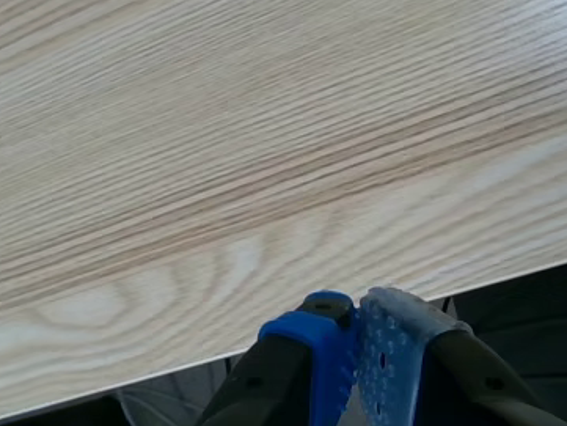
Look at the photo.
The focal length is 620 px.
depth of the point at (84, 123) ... 22.0 centimeters
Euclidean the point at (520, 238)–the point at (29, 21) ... 18.4 centimeters
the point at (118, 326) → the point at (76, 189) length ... 5.0 centimeters
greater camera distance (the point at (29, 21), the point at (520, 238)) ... the point at (29, 21)
